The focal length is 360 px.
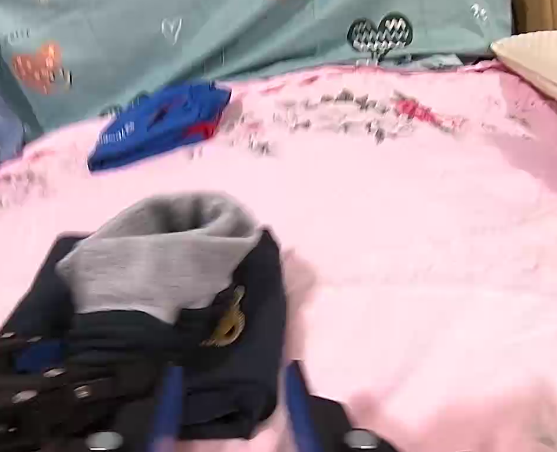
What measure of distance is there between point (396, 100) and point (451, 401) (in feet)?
1.652

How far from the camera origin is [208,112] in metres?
0.543

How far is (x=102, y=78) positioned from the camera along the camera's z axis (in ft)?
2.325

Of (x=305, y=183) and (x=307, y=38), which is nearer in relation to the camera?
(x=305, y=183)

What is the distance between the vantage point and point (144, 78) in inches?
28.35

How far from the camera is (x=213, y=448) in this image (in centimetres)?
15.2

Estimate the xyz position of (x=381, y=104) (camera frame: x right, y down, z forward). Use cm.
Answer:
(16.5, -19.7, 54.3)

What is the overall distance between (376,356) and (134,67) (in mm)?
758

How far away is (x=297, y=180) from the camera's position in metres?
0.390

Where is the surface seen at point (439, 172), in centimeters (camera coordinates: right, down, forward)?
(17.7, -6.3, 37.0)

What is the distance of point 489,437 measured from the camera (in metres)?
0.136

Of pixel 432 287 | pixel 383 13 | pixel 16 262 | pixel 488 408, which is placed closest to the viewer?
pixel 488 408

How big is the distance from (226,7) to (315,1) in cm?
17.8

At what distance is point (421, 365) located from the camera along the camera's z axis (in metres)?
0.183

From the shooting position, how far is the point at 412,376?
0.178 m

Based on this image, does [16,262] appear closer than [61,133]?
Yes

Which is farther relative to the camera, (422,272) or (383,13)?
(383,13)

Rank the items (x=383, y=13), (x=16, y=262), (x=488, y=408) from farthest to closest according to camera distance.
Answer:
(x=383, y=13)
(x=16, y=262)
(x=488, y=408)

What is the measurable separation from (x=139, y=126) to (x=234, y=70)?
0.265m

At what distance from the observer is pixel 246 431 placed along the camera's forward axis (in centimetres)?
15.2

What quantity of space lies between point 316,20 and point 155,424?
76.0 cm

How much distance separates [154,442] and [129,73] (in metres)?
0.806

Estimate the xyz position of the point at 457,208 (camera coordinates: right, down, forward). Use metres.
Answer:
(0.168, -0.021, 0.313)
